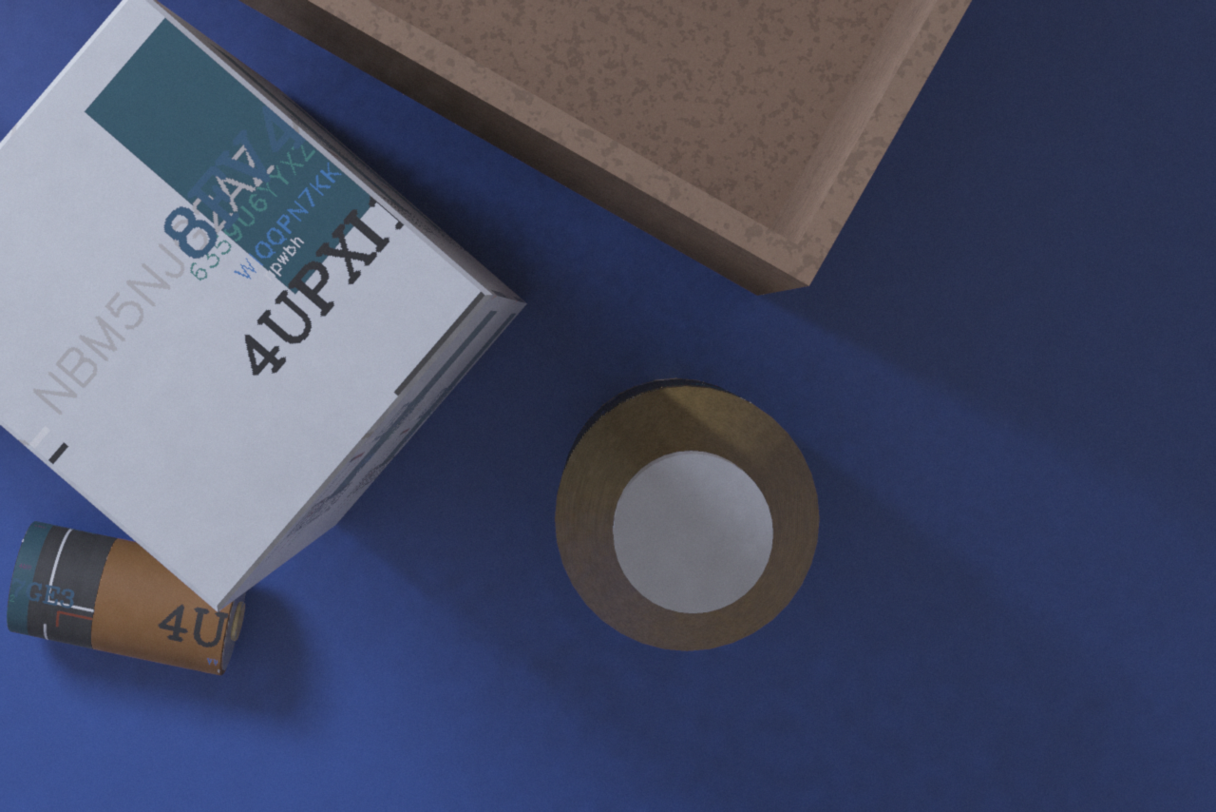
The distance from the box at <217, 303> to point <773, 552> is 14.3 cm.
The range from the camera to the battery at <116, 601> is 63.9 cm.
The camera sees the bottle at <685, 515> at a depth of 53.3 cm.
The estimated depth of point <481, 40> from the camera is 65.9 cm.
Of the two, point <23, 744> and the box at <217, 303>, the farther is point <23, 744>.
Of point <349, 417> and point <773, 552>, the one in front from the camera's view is point <349, 417>.
